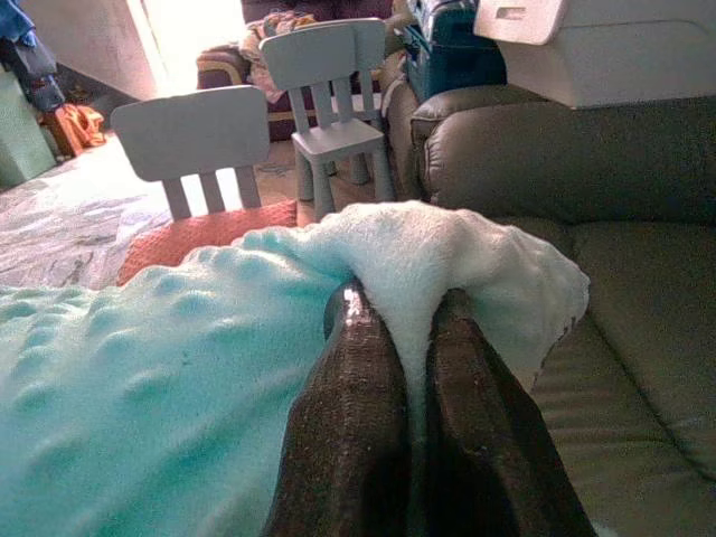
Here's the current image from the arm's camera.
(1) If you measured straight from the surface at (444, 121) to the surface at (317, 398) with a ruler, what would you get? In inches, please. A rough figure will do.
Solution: It's about 37 inches.
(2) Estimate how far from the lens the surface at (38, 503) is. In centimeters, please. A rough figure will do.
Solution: Estimated at 8 centimeters.
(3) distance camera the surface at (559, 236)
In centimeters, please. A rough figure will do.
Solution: Looks like 80 centimeters.
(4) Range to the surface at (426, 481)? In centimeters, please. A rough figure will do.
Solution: I'd say 7 centimeters.
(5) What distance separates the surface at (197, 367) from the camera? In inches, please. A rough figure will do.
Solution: Approximately 4 inches.
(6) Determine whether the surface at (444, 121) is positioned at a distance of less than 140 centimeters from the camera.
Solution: Yes
